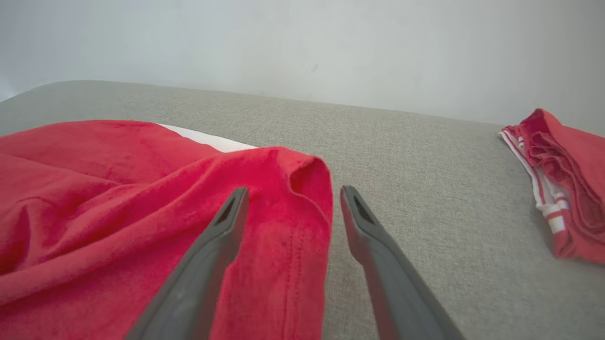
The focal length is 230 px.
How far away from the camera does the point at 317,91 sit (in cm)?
46.9

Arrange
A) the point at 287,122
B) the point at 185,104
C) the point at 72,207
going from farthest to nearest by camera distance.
the point at 185,104 > the point at 287,122 > the point at 72,207

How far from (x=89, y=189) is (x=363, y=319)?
7.31 inches

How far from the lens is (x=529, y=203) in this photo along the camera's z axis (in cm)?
18.1

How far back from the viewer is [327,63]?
0.43 m

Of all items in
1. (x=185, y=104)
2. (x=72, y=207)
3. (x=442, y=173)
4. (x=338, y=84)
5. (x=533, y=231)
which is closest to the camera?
(x=72, y=207)

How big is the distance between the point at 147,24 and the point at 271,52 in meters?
0.28

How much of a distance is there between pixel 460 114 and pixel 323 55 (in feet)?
0.91

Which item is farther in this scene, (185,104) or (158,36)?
(158,36)

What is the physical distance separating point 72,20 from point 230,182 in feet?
2.41

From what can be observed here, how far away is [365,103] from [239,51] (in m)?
0.27

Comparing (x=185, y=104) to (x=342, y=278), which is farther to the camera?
(x=185, y=104)

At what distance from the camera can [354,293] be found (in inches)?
5.32

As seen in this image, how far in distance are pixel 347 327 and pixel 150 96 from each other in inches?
15.79

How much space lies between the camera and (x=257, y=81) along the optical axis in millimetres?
490

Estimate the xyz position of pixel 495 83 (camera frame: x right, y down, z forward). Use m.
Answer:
(0.324, -0.177, 0.374)

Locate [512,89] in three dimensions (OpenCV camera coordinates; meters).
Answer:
(0.352, -0.166, 0.372)

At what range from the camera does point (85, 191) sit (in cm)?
14.2

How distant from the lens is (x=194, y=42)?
1.536ft

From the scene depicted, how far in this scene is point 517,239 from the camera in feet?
0.52

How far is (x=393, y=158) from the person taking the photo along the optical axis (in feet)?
0.73

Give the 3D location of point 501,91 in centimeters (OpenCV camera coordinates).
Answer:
(33.8, -16.6, 37.8)
